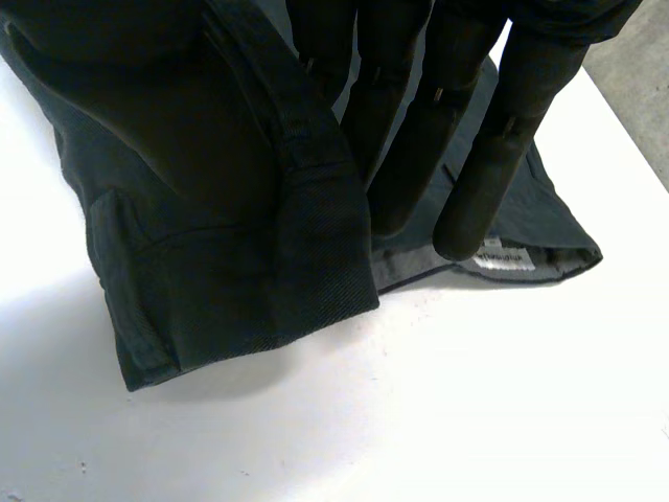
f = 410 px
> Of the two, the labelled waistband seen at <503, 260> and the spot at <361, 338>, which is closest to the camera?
The spot at <361, 338>
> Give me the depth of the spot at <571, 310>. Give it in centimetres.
30.5 cm
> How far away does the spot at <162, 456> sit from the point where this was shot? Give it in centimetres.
14.0 cm
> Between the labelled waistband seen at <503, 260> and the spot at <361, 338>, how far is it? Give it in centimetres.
12.8 cm
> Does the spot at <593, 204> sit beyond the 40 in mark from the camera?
No
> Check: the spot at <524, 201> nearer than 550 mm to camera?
Yes
